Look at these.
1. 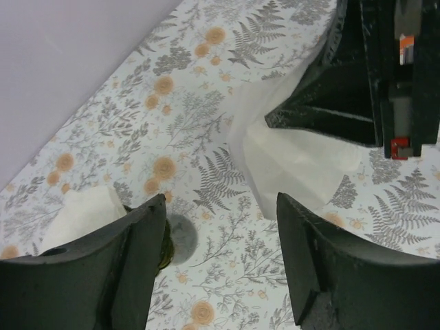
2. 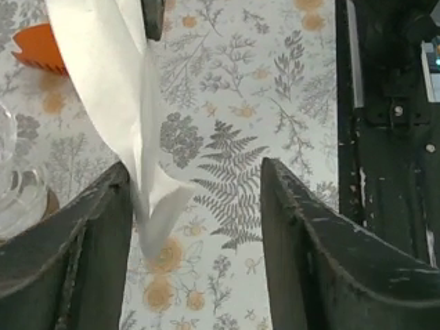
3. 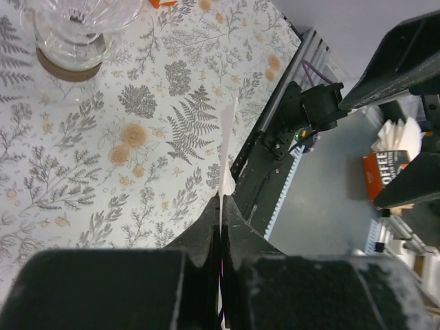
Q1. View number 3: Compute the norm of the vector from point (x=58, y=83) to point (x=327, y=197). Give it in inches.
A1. 24.2 inches.

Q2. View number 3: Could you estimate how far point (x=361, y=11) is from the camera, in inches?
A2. 26.2 inches.

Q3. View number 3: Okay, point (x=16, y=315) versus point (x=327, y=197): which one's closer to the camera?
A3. Point (x=16, y=315).

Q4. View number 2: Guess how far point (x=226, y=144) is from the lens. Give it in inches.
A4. 24.7 inches.

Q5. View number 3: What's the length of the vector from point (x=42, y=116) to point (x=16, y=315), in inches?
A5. 16.3 inches.

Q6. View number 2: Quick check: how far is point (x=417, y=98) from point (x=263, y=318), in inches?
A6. 11.6 inches.

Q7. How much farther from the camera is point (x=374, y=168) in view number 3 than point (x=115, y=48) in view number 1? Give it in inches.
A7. 7.6 inches.

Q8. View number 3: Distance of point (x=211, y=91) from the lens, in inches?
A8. 20.8 inches.

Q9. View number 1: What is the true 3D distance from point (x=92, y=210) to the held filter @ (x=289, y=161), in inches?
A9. 7.8 inches.

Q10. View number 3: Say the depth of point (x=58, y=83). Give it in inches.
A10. 15.0 inches.

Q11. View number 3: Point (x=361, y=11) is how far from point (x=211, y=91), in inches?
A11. 18.1 inches.

